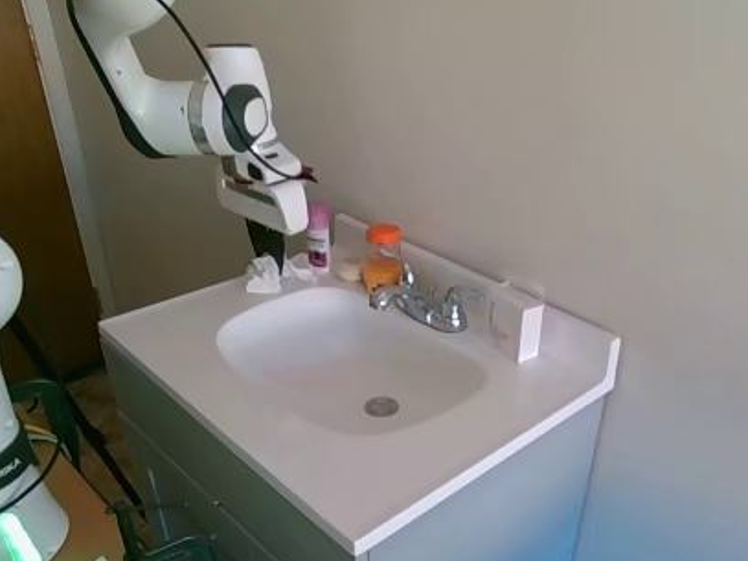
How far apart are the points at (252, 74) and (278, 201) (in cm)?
17.0
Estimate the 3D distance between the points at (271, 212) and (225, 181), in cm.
12.8
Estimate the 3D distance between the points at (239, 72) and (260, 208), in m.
0.200
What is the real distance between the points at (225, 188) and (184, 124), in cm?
22.0
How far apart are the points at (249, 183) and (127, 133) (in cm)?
18.2
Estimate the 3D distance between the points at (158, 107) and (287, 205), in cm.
20.7
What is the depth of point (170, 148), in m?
0.961
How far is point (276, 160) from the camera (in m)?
1.042
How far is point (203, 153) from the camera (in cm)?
97.0
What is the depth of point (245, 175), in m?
1.050
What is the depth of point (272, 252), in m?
1.145
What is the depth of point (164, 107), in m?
0.930
